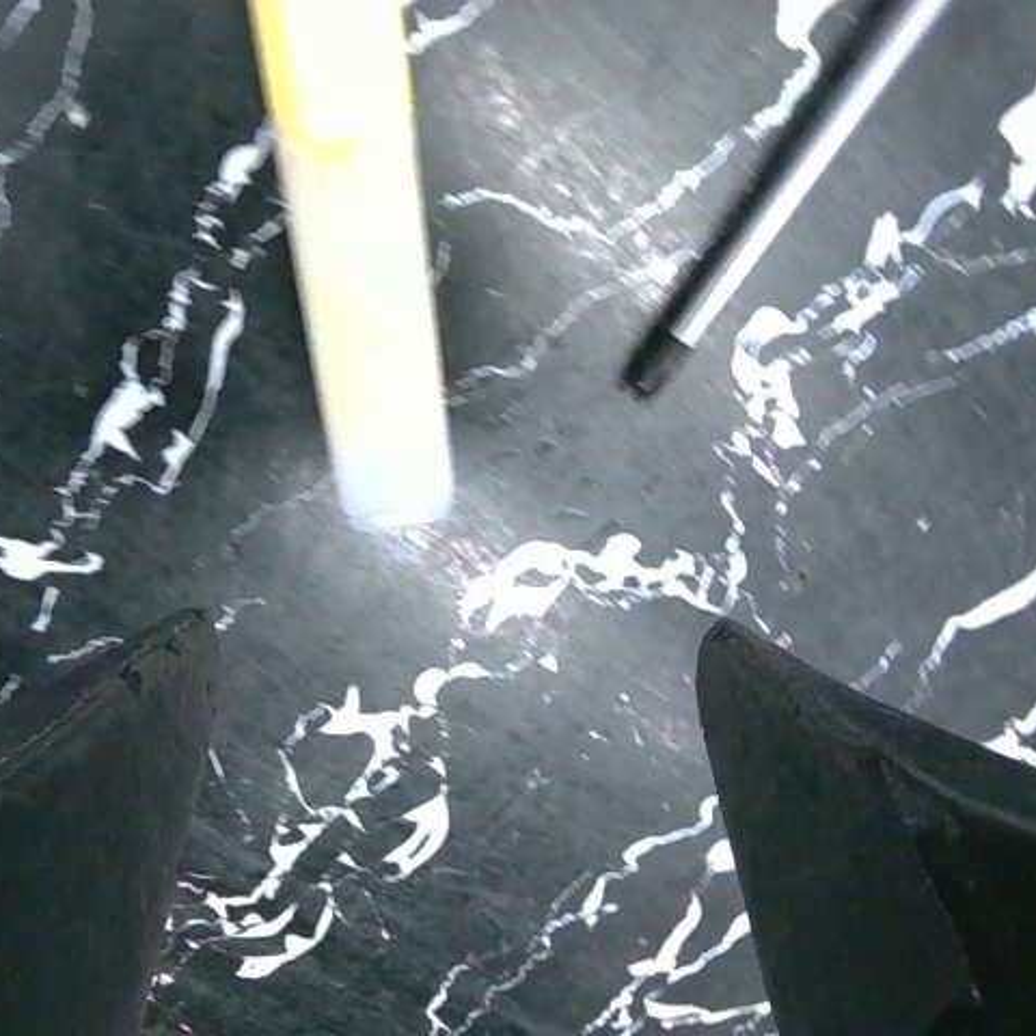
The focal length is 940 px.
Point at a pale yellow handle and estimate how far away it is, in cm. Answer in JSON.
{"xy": [329, 42], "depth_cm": 14.7}
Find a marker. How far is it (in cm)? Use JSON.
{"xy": [832, 124], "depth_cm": 16.9}
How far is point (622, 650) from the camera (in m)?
0.22
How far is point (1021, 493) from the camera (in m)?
0.22
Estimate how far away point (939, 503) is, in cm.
21.6
